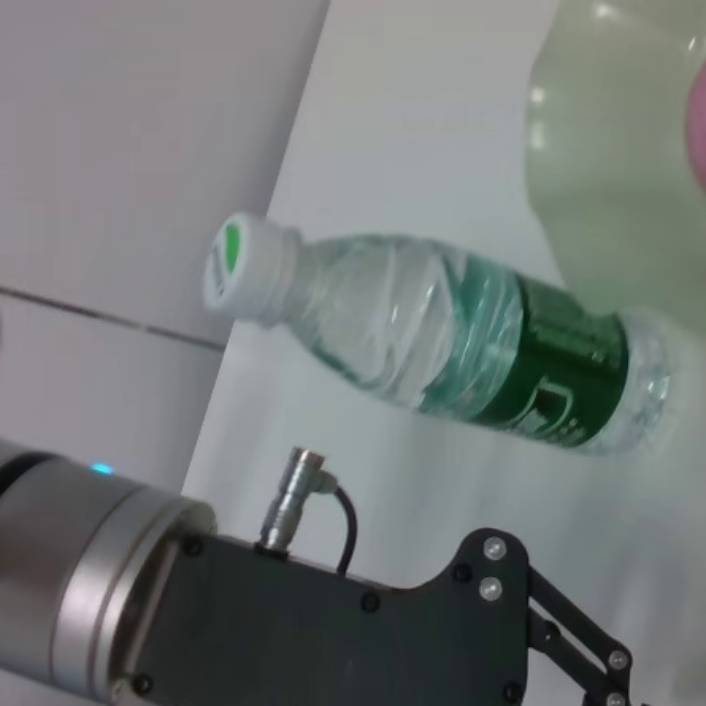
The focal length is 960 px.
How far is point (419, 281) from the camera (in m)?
0.314
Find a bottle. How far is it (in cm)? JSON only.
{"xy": [454, 349], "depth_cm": 32.1}
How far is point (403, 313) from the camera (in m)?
0.312
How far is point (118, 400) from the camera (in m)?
0.787
